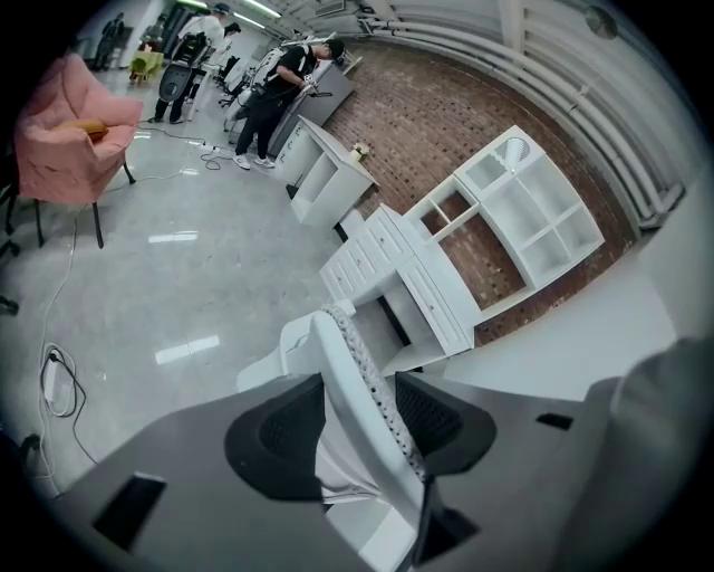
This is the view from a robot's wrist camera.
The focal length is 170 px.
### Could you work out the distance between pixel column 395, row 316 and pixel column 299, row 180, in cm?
203 centimeters

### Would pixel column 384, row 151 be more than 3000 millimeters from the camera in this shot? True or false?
false

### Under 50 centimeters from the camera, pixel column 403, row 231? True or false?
false

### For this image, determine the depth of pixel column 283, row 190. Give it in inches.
66 inches

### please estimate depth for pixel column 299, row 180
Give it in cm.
186 centimeters

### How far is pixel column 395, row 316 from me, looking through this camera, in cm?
170 centimeters

